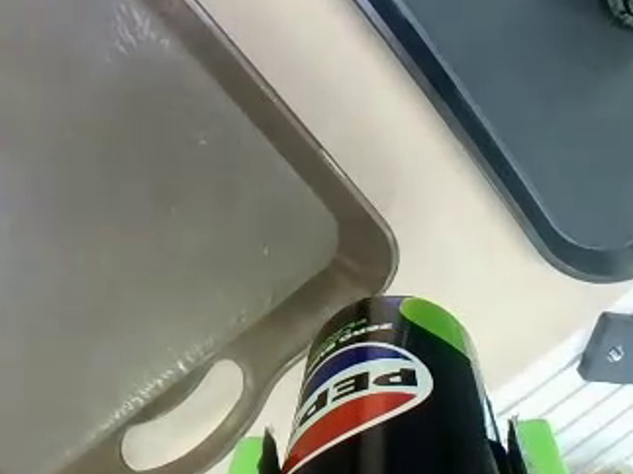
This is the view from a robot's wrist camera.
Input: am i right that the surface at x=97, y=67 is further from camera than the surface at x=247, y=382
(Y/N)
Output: N
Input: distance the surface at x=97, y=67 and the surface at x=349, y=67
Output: They're about 0.108 m apart.
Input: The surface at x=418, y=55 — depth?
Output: Looks like 0.300 m.
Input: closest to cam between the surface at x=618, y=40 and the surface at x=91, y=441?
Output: The surface at x=618, y=40 is closer.
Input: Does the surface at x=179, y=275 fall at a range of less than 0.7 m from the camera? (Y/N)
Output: Y
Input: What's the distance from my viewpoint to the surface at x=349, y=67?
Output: The depth is 0.302 m.
